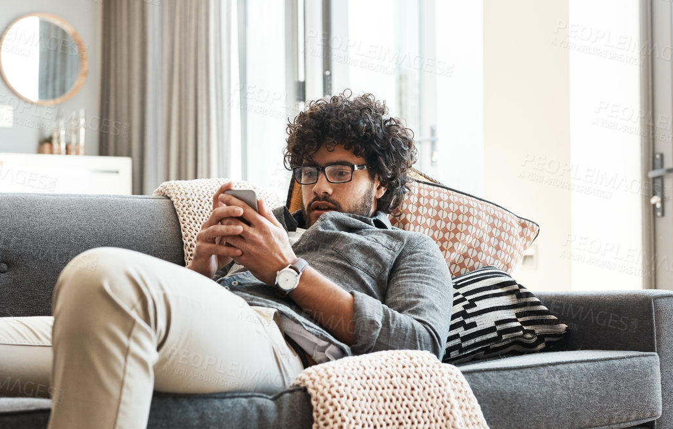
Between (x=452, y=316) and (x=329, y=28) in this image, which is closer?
(x=452, y=316)

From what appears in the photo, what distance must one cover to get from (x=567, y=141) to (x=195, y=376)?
94.2 inches

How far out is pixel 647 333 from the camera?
1781mm

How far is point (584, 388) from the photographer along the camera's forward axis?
5.26 ft

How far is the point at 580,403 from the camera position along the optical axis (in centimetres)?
159

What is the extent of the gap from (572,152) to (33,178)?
10.9 ft

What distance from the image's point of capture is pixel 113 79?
19.6ft

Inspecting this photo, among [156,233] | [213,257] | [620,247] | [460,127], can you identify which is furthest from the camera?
[460,127]

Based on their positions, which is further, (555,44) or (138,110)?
(138,110)

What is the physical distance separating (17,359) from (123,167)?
444cm

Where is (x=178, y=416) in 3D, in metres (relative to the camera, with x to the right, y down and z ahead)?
(-0.21, 0.27, 1.19)

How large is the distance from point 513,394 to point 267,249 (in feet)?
1.55

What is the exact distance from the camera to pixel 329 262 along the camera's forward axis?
65.7 inches

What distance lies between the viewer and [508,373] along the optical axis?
60.3 inches

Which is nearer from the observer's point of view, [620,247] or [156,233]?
[156,233]

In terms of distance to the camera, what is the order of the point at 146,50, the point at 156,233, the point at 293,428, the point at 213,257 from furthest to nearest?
1. the point at 146,50
2. the point at 156,233
3. the point at 213,257
4. the point at 293,428

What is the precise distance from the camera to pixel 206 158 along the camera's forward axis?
16.1ft

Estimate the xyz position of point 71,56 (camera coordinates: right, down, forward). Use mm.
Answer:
(-1756, -1045, 5968)

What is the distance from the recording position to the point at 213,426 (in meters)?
1.22

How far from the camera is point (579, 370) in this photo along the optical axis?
5.30 ft

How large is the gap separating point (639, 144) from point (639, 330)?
178 cm

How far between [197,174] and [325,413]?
12.6ft

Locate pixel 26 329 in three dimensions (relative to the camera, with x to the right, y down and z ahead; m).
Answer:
(-0.49, 0.18, 1.41)
